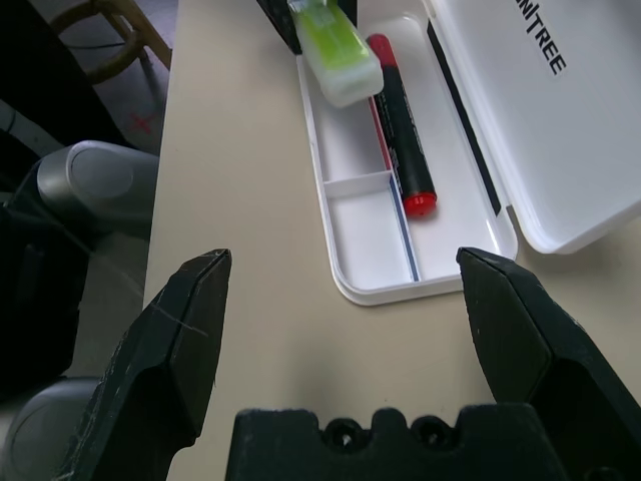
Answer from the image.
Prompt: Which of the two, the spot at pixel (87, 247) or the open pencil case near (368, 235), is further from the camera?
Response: The spot at pixel (87, 247).

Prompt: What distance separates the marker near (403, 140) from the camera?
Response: 20.9 centimetres.

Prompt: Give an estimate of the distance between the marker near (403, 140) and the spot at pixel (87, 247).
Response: 34.0 centimetres.

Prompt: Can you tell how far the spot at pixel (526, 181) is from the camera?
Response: 18.4 centimetres.

